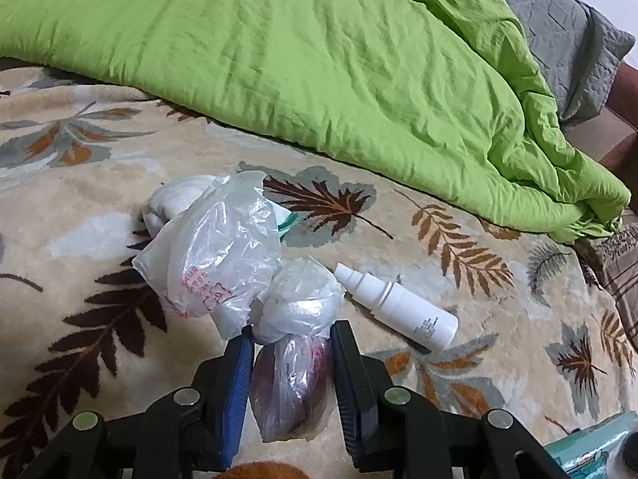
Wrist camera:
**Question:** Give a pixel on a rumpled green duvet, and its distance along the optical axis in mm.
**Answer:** (284, 40), 367 mm

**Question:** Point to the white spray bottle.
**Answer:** (398, 307)

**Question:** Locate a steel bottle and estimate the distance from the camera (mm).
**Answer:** I don't see a steel bottle.

